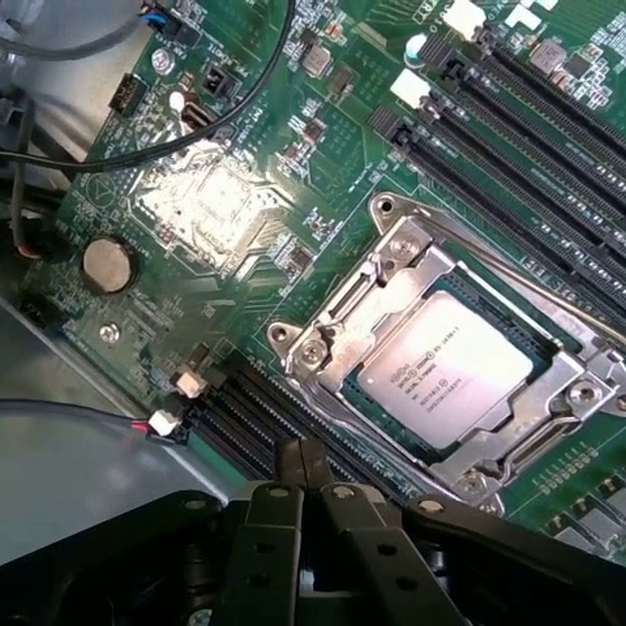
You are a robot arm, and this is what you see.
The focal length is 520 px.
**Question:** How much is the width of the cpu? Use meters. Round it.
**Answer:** 0.04

